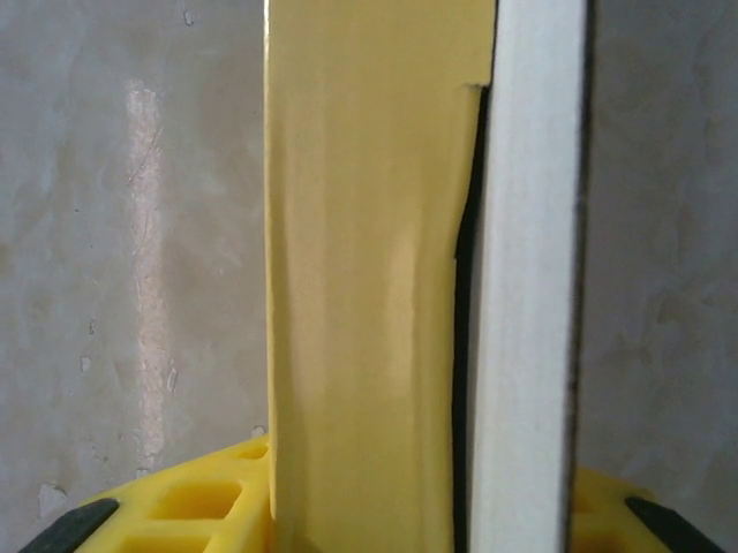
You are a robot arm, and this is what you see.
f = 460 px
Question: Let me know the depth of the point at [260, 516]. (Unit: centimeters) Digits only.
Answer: 6.5

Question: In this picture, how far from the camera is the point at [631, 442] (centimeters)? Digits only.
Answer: 19.7

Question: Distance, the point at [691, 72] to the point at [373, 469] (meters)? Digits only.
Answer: 0.216

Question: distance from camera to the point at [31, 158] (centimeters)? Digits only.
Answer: 19.1

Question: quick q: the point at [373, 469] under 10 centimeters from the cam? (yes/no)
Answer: Yes

